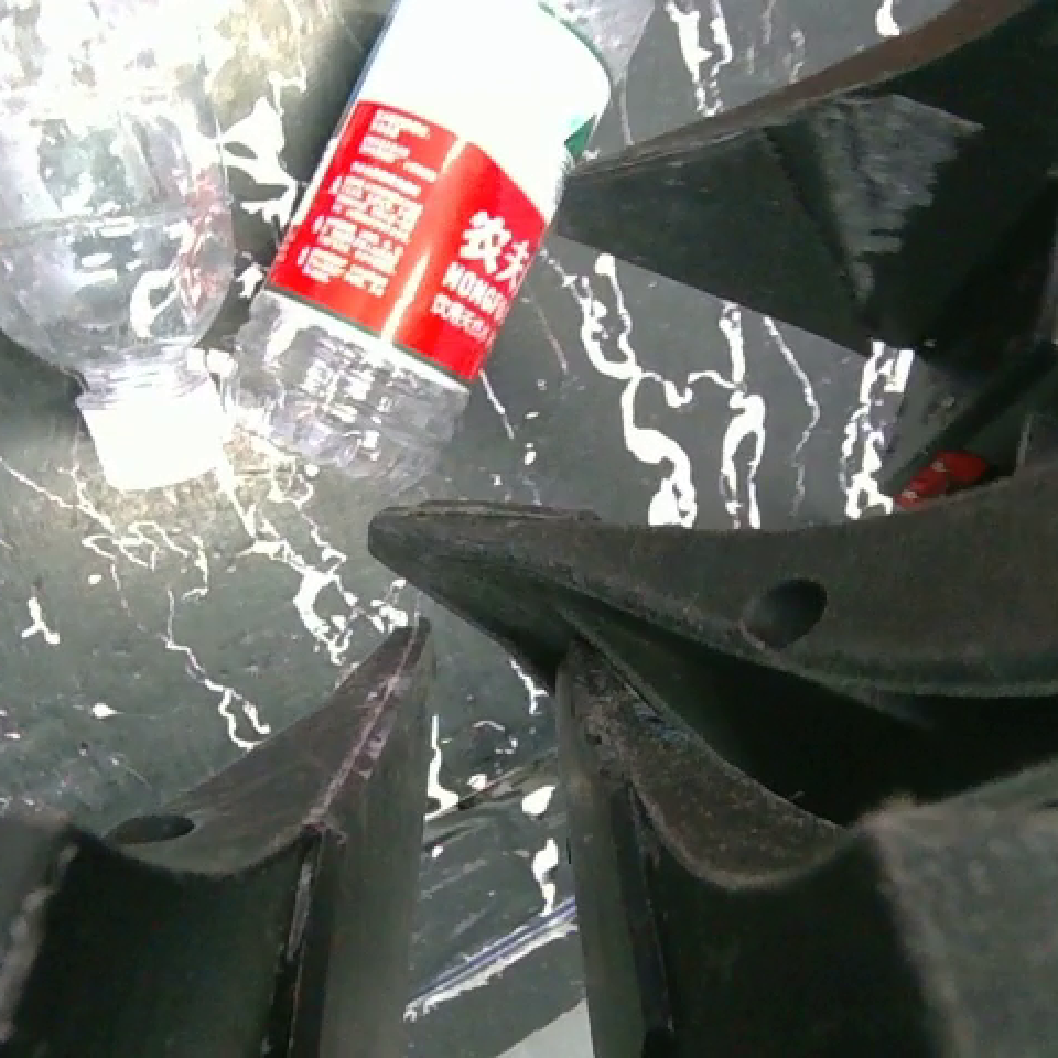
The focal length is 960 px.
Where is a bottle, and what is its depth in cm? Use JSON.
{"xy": [492, 71], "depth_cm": 23.0}
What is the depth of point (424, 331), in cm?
23.8
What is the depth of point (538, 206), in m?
0.247
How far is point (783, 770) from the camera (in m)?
0.124
